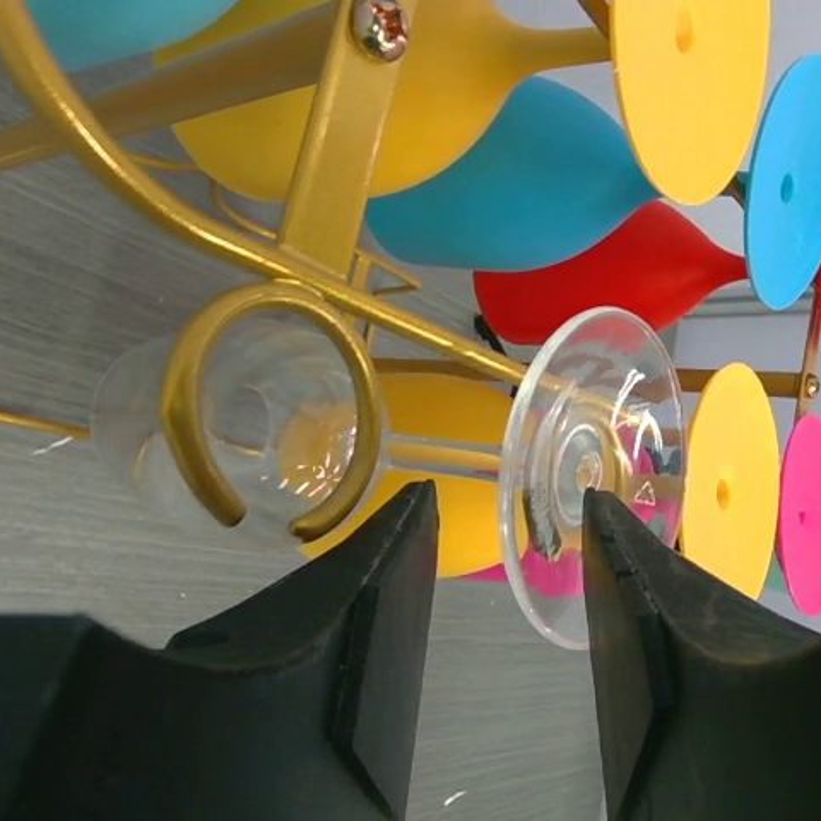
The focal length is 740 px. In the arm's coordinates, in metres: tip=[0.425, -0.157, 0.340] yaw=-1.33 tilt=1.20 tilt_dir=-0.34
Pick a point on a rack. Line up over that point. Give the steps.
Rack: at (324, 163)
Where the gripper would land: (502, 503)
Gap right in the image ≈ -0.052 m
Gap up in the image ≈ 0.052 m
Image right, in the arm's axes = (cos(yaw), sin(yaw)) = (cos(-1.33), sin(-1.33)) = (0.238, -0.971)
Image up, in the arm's axes = (-sin(yaw), cos(yaw)) = (0.971, 0.238)
Move = gap right × image right + gap up × image up = -0.052 × (0.238, -0.971) + 0.052 × (0.971, 0.238) = (0.038, 0.063) m
Target = tip + move = (0.425, -0.157) + (0.038, 0.063) = (0.463, -0.094) m
Length of the move = √(0.038² + 0.063²) = 0.074 m
Lined up already (within 0.02 m)? 0.074 ≥ 0.02, so no
